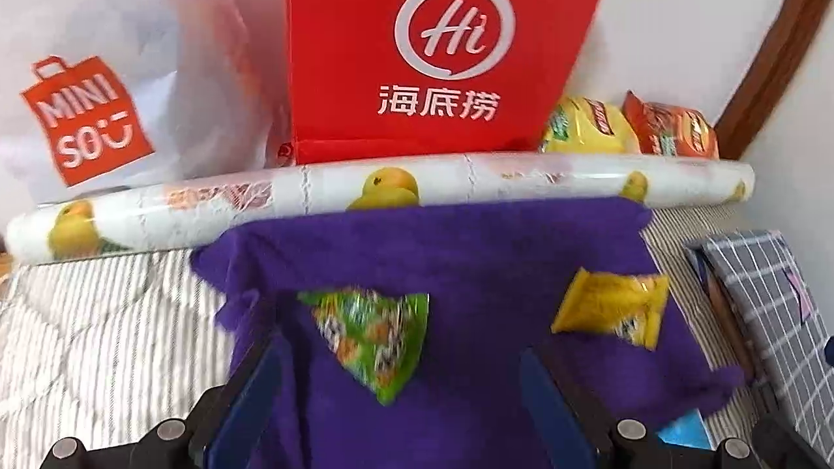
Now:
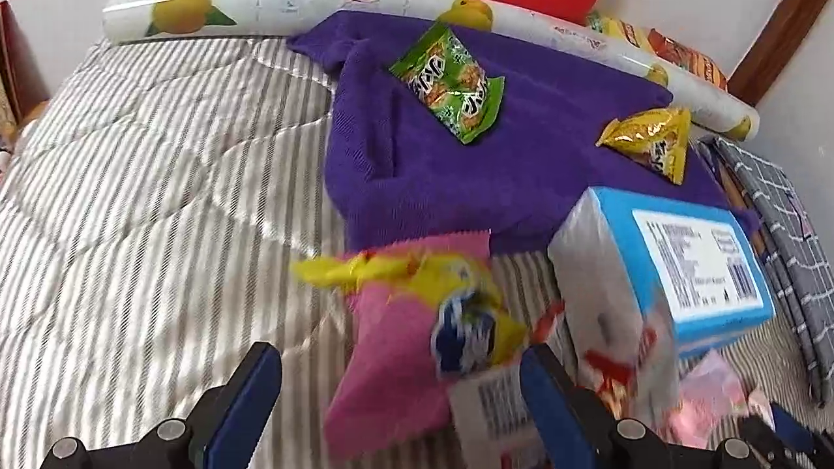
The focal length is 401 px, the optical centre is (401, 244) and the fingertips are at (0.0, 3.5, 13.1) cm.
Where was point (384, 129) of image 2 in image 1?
[289, 428]
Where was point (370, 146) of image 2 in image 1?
out of view
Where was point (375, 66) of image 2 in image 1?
[272, 326]
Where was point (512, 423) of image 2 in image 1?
out of view
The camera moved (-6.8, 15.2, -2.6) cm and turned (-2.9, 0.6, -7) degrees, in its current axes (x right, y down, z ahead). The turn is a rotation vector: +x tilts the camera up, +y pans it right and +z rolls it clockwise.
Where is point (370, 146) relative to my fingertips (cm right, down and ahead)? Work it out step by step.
Same point in image 1: out of view, so can't triangulate
Depth: about 20.8 cm
Right of the camera = (x - centre x) * depth / focal length = (370 - 401) * 20.8 / 401 = -1.6 cm
Down from the camera = (y - centre y) * depth / focal length = (146 - 244) * 20.8 / 401 = -5.1 cm
From the fingertips = (right, down, depth) - fingertips = (-1.6, -5.1, 20.8) - (0.0, 3.5, 13.1) = (-1.6, -8.6, 7.7) cm
Between the fingers? no
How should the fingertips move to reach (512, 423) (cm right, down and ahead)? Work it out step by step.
Same point in image 1: out of view, so can't triangulate
Depth: about 13.6 cm
Right of the camera: about 4.2 cm
Down from the camera: about 6.7 cm
From the fingertips = (right, down, depth) - fingertips = (4.2, 6.7, 13.6) - (0.0, 3.5, 13.1) = (4.2, 3.2, 0.5) cm
Between the fingers? no
